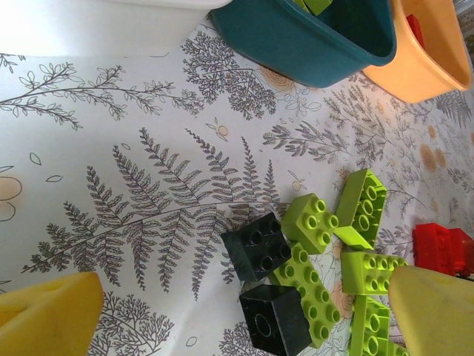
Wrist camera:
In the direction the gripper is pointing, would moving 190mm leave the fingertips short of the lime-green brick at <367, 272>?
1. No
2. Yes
1
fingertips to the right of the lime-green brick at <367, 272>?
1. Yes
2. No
2
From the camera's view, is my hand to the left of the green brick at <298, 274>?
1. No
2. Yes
2
